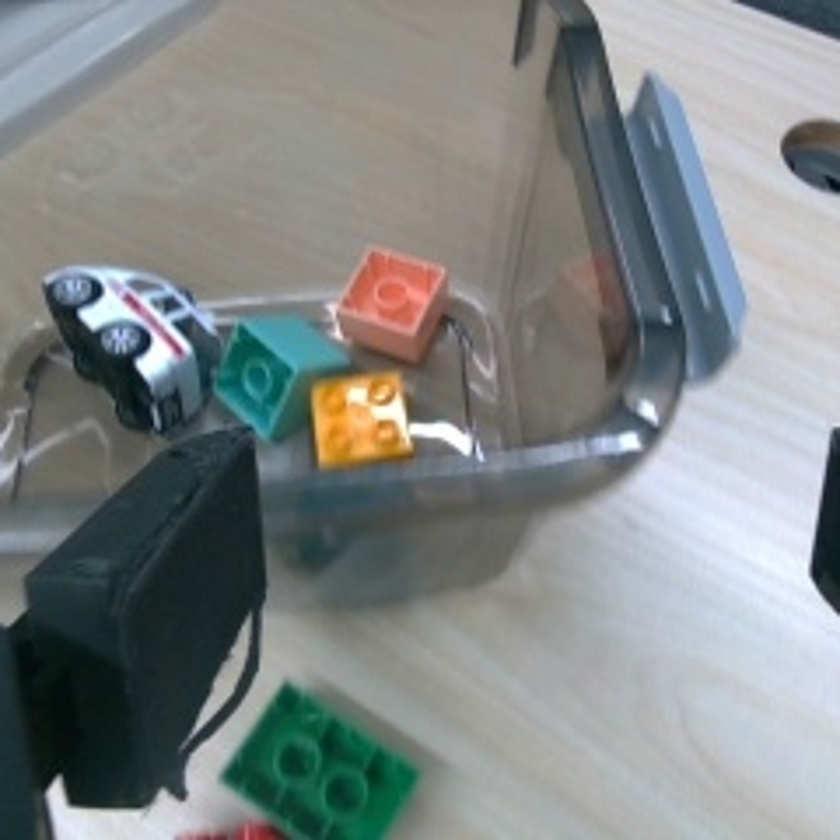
Prompt: If a gradient fades the image to black at its top edge, which of the salmon brick seen at (393, 302) or the green brick seen at (320, 771) would be dimmed more?
Response: The salmon brick

Prompt: Treated as a south-up map, would the salmon brick seen at (393, 302) lie to the north of the green brick seen at (320, 771)?
Response: No

Prompt: If the toy car seen at (131, 337) and the green brick seen at (320, 771) got mixed up and traded places, where would the toy car seen at (131, 337) sit relative to the green brick seen at (320, 771) afterward, right or left?
Response: Right

Prompt: If a strip of tape covers one side edge of the picture far enough to hide the orange brick seen at (362, 418) but not the toy car seen at (131, 337), which edge is it on: right or left?
Response: Right

